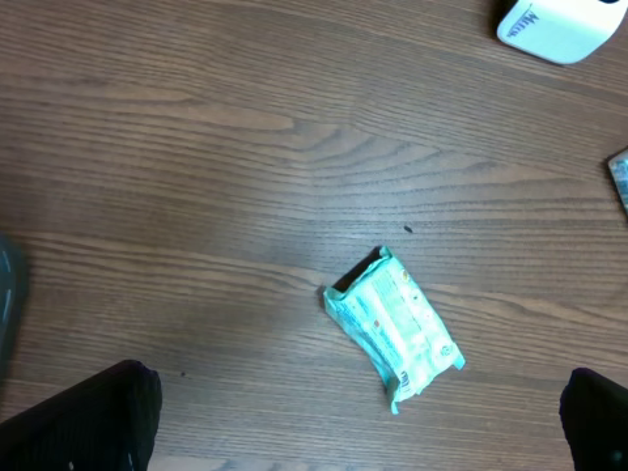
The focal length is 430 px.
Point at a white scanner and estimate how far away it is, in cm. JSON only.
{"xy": [558, 30], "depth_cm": 35.8}
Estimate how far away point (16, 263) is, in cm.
29.9
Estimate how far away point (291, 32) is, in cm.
35.6
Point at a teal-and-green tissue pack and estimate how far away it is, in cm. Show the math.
Location: (377, 305)
Edge pixels: (353, 268), (428, 383)
Size in the image = sqrt((428 - 353)^2 + (383 - 268)^2) = 137 px
Actual size: about 11.4 cm
Depth = focal length * actual size / size in the image = 430 * 11.4 / 137 = 35.8 cm
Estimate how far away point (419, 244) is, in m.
0.38
